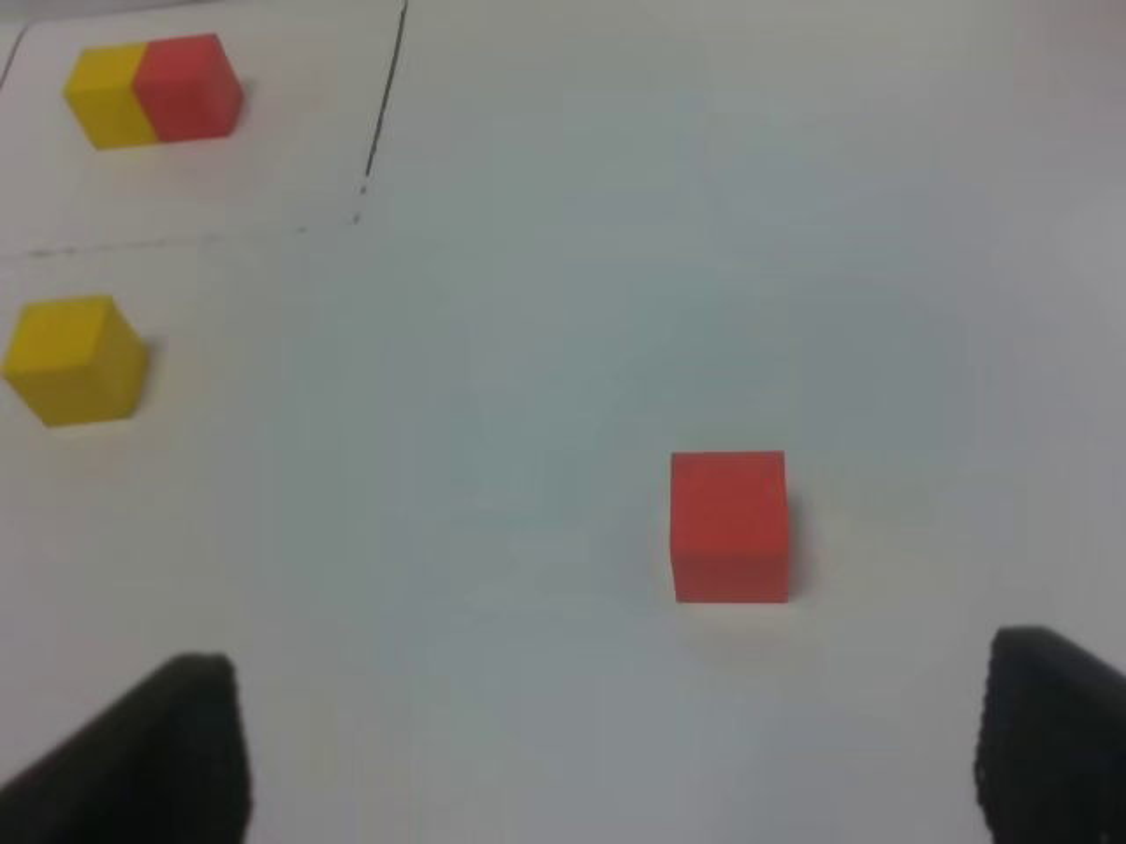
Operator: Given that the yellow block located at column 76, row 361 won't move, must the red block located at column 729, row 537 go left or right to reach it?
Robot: left
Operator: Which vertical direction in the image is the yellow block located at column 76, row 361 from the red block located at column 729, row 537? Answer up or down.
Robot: up
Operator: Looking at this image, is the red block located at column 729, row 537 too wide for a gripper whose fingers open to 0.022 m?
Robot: Yes.
